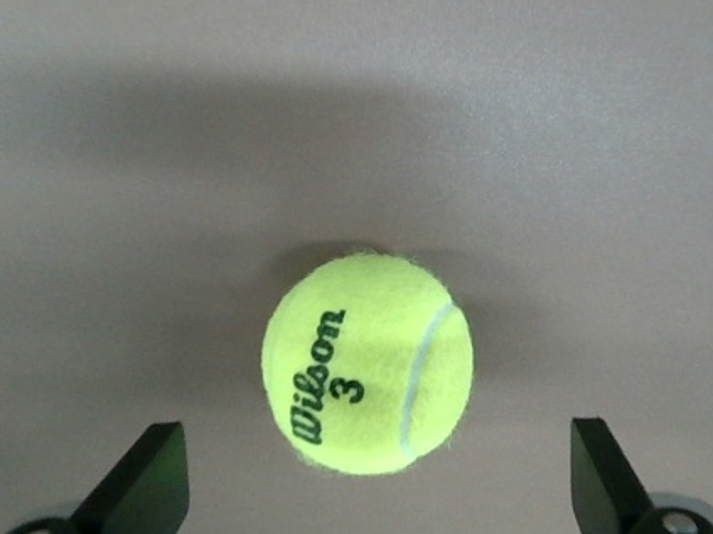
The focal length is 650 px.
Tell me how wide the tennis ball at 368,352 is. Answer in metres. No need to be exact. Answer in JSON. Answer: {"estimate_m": 0.06}
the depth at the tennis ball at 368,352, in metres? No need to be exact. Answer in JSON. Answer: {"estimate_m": 0.19}
